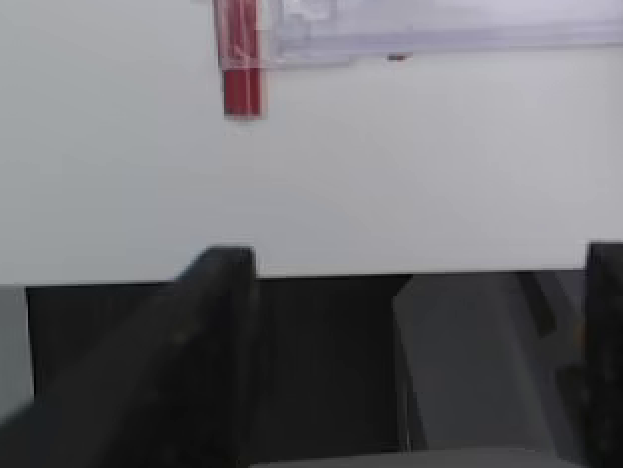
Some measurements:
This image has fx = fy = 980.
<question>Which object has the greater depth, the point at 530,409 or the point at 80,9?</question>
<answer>the point at 530,409</answer>
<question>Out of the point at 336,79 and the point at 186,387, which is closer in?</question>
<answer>the point at 186,387</answer>
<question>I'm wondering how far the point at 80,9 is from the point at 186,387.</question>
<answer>7.8 inches</answer>
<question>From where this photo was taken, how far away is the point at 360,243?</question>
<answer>11.2 inches</answer>
